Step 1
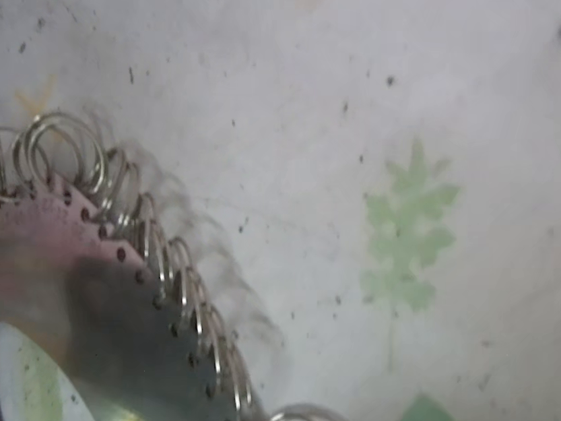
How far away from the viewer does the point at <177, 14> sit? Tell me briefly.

Roughly 0.146 m from the viewpoint.

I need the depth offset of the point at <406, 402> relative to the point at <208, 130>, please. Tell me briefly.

Approximately -0.041 m.

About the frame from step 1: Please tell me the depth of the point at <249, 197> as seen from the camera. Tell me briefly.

About 0.125 m.

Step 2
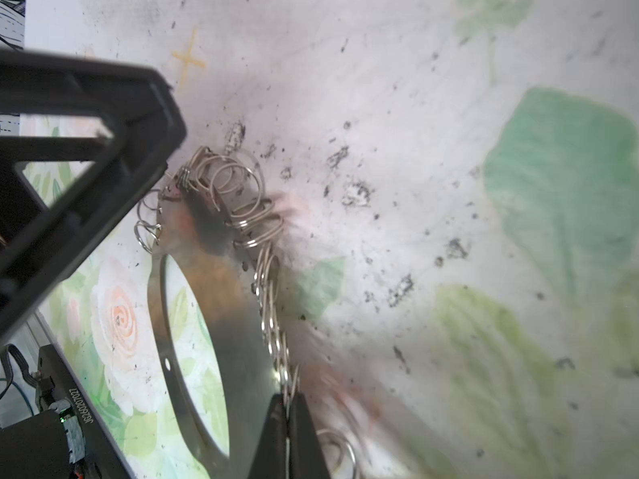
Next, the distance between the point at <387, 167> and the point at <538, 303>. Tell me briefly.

Straight line: 0.057 m.

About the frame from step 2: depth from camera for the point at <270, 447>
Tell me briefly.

Estimated at 0.063 m.

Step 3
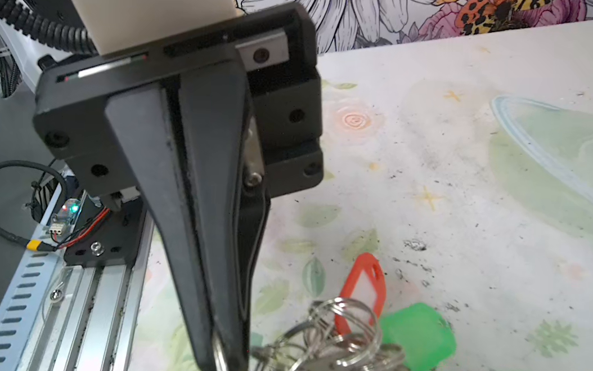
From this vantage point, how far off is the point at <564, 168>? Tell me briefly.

0.427 m, roughly.

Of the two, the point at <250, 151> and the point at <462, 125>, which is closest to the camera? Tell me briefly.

That's the point at <250, 151>.

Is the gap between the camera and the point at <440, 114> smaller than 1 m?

yes

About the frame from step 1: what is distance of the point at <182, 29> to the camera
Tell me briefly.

Looks like 0.145 m.

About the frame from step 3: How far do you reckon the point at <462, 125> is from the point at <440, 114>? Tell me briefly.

Roughly 0.030 m.

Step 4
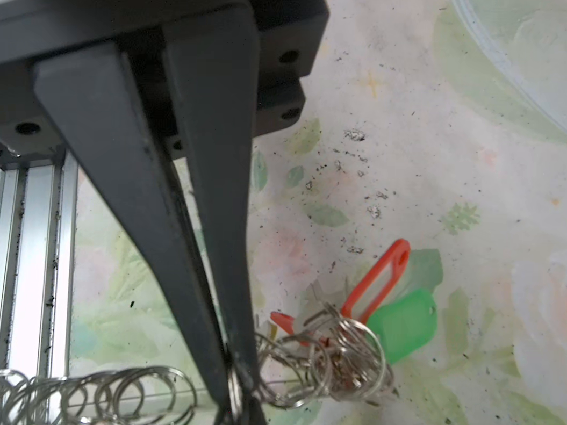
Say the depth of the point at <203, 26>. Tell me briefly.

It's 0.076 m away.

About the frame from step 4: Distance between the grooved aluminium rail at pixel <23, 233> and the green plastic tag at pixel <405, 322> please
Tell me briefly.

The distance is about 0.300 m.

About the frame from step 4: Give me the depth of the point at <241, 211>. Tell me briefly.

Roughly 0.081 m from the viewpoint.

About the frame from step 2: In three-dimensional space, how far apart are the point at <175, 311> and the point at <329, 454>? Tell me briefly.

Estimated: 0.113 m.

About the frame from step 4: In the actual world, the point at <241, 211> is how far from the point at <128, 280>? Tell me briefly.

approx 0.216 m

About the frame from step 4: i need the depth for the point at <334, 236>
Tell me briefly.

0.295 m.

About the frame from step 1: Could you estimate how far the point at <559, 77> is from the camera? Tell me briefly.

It's about 0.087 m away.

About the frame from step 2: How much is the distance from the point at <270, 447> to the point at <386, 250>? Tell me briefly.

0.068 m

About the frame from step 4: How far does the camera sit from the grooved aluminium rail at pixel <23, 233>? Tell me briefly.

0.266 m or so.

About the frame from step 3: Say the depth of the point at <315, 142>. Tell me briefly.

Estimated at 0.158 m.

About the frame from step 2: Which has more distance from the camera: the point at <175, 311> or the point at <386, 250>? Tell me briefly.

My answer is the point at <175, 311>.

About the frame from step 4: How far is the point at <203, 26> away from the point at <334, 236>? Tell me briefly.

roughly 0.233 m

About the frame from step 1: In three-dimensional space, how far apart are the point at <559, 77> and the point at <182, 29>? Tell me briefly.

Looks like 0.103 m.

